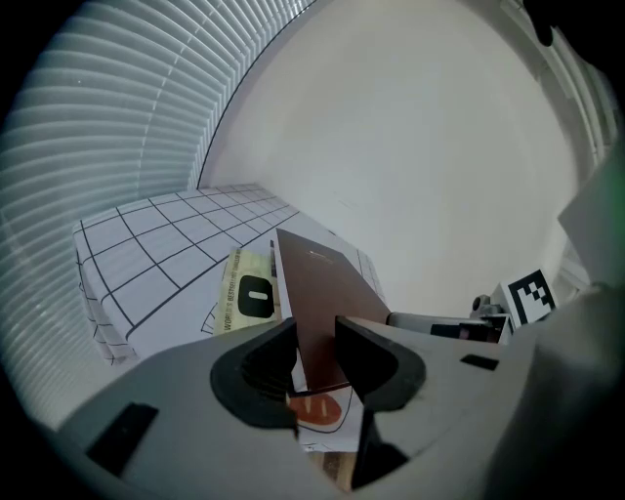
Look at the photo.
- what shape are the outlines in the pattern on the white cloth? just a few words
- four-sided, like squares
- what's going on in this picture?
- a gripper with black fingers is holding a brown book near a surface covered in a white cloth with a black grid, with window blinds off to the left.
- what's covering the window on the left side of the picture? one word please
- blinds
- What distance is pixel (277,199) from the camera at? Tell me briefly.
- Estimated at 55.6 cm.
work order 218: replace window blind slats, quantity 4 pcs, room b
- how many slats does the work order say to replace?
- 4 pcs
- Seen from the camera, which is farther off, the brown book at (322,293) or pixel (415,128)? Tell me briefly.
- Pixel (415,128) is further away.
